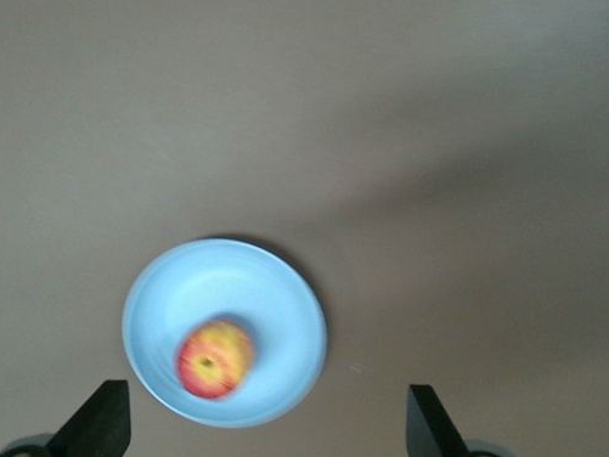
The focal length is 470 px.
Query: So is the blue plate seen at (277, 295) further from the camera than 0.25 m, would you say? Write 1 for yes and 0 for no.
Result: 1
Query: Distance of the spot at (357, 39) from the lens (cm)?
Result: Maybe 43.5 cm.
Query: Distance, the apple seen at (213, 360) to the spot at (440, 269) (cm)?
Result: Estimated: 23.9 cm.
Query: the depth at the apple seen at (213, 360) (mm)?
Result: Estimated at 433 mm.
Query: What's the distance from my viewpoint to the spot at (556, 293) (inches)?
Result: The depth is 18.8 in.
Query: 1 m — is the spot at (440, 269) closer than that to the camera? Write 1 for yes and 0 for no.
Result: 1
